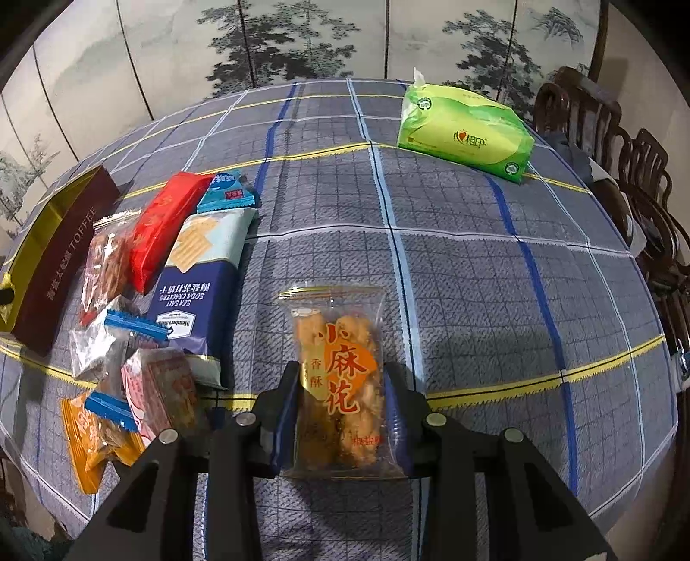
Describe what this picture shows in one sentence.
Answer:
A robot gripper reaches over a cloth-covered table holding several snack packets, an open box and a pack of tissues, with wooden chairs and a painted landscape in the background.
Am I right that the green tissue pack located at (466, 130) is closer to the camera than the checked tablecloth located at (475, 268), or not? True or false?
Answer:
false
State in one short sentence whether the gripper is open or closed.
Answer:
The gripper is open, with its two fingers apart.
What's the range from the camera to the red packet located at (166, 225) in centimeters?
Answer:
It's roughly 16.2 centimetres from the lens.
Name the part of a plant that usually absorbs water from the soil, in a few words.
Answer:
The roots
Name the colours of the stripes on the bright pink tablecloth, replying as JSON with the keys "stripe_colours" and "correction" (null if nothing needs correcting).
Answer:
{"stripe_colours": ["blue", "yellow", "white"], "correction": "The tablecloth is grey, not bright pink."}
